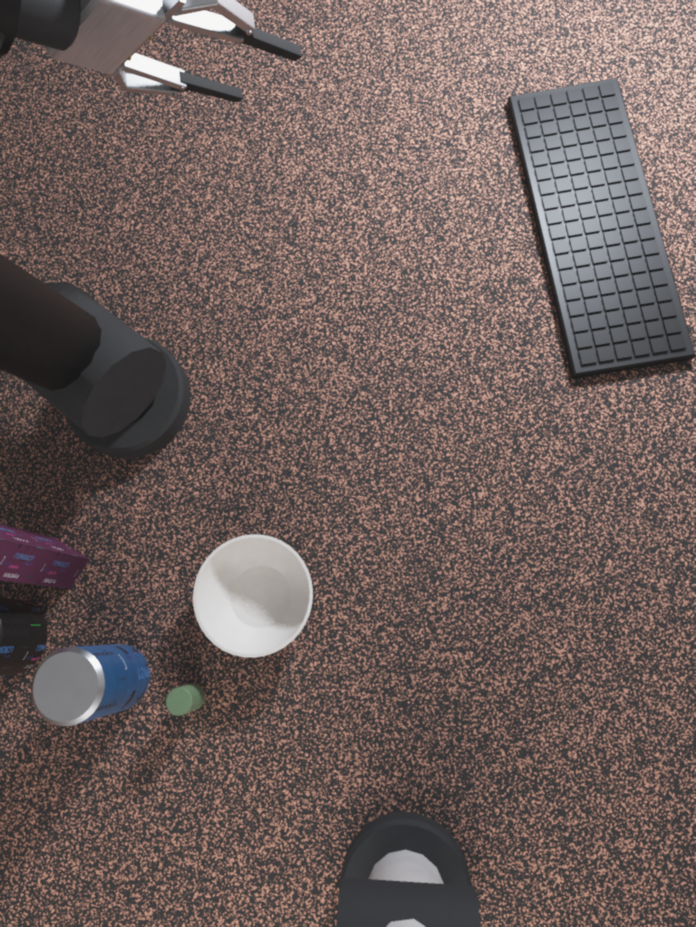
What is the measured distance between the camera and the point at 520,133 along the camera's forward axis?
0.821 metres

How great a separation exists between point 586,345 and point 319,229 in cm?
33.5

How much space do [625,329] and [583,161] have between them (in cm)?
21.2

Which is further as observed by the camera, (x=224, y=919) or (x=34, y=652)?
(x=34, y=652)

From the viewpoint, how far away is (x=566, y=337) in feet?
2.493

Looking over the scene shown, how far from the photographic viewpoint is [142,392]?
0.683 meters

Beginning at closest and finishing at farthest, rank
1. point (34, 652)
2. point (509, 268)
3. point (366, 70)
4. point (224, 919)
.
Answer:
point (224, 919), point (34, 652), point (509, 268), point (366, 70)

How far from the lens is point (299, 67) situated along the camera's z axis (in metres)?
0.881

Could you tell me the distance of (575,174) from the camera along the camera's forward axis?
0.802 m

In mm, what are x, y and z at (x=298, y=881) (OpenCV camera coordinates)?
(-47, 399, 668)

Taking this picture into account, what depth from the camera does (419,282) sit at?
802 millimetres

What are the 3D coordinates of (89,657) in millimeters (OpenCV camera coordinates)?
(-226, 170, 611)

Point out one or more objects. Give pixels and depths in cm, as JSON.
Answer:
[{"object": "bowl", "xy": [253, 596], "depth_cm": 72.9}, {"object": "can", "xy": [89, 683], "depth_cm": 60.5}]

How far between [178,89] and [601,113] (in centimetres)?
49.2

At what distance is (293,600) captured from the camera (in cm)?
72.2

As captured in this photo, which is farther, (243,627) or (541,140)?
(541,140)

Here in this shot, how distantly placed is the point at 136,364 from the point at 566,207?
506mm

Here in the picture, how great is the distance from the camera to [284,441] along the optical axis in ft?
2.525
